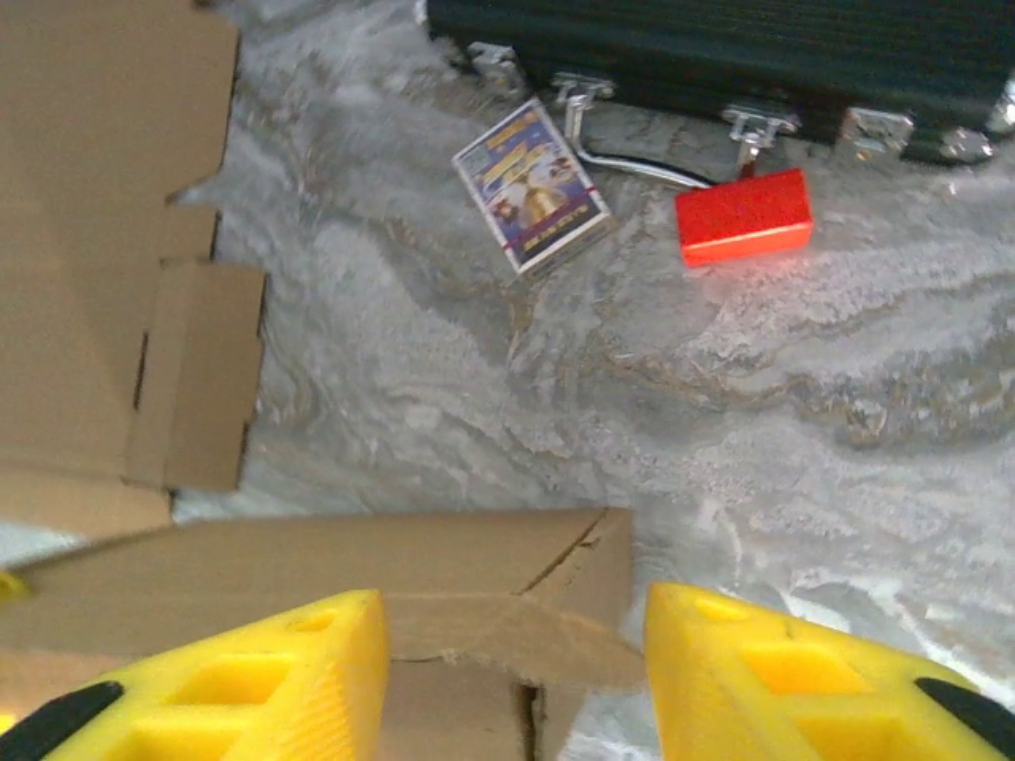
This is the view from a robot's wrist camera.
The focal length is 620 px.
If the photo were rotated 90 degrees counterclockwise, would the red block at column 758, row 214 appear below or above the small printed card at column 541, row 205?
above

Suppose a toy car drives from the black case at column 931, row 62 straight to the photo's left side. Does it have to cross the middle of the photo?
yes

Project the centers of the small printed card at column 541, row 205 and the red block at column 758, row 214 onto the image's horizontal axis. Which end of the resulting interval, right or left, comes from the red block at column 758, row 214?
right

